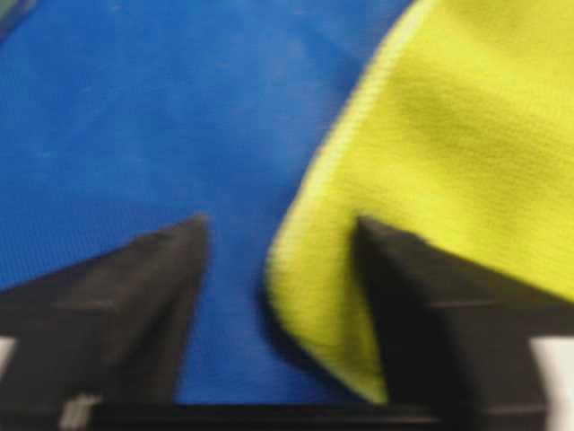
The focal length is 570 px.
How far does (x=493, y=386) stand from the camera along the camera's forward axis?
0.288 ft

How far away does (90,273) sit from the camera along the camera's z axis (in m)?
0.105

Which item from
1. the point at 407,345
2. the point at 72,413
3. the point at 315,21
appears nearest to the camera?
the point at 72,413

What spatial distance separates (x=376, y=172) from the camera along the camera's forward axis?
149 mm

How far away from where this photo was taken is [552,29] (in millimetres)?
154

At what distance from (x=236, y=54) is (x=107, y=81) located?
35 millimetres

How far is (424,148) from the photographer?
0.492 ft

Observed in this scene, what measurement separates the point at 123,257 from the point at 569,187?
0.360ft

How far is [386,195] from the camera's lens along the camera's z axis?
148 mm

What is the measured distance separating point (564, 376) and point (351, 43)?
0.101 meters

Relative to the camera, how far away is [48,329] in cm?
8.9

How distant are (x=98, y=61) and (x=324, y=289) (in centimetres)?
8.5

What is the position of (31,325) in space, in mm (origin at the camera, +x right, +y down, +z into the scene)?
(-38, 18, 89)

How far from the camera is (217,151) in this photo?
14.9 cm

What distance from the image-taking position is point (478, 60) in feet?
0.500

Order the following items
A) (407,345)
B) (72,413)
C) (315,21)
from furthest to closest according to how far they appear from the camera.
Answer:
(315,21) > (407,345) > (72,413)

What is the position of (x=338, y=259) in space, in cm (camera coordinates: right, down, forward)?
(1.6, 1.2, 14.6)

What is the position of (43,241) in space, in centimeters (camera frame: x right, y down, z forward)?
(-5.9, 0.7, 14.4)

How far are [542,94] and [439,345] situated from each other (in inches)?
3.33

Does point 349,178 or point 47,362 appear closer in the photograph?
point 47,362

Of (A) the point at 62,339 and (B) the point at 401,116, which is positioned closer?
(A) the point at 62,339

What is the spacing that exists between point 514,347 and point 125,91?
0.370 ft

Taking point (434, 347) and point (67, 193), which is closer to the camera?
point (434, 347)
